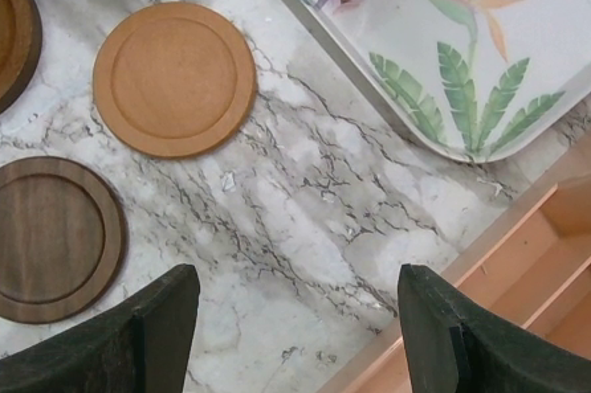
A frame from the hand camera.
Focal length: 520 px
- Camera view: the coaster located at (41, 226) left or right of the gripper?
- Left for the coaster located at (41, 226).
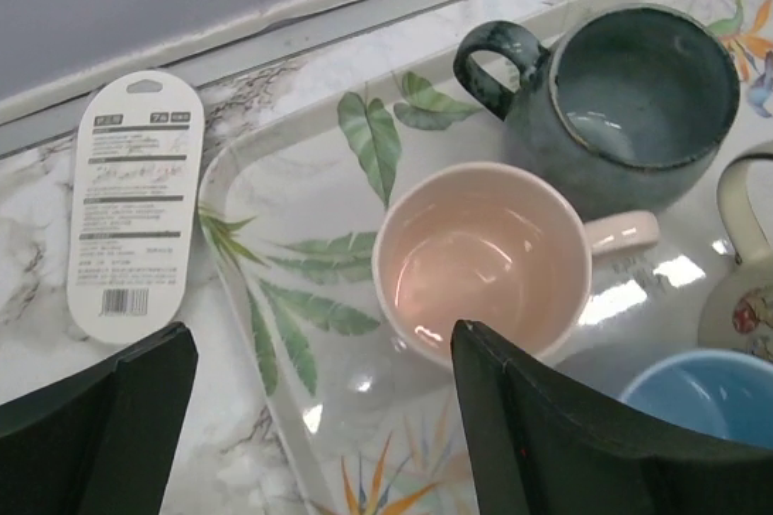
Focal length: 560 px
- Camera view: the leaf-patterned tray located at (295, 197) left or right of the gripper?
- Left for the leaf-patterned tray located at (295, 197).
